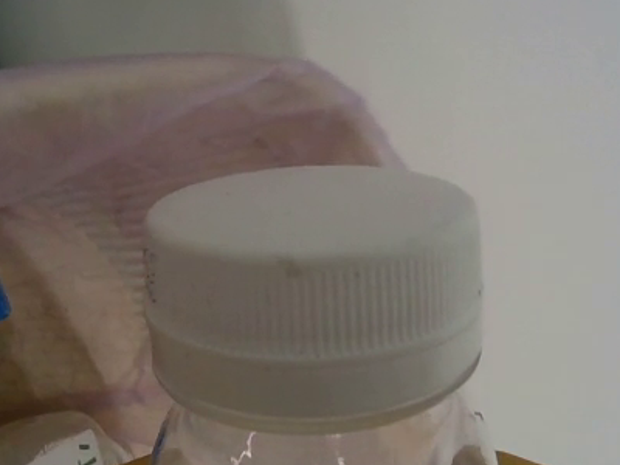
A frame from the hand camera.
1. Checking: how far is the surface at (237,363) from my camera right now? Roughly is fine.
Roughly 7 centimeters from the viewpoint.
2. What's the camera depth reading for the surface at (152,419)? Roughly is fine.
23 centimeters or so.
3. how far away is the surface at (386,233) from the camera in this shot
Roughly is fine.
Its depth is about 7 centimeters.
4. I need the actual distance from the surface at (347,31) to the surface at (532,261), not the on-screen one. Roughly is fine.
16 centimeters or so.
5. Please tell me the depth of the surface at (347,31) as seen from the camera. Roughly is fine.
The surface at (347,31) sits about 33 centimeters away.
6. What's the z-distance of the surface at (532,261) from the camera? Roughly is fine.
Its depth is about 33 centimeters.
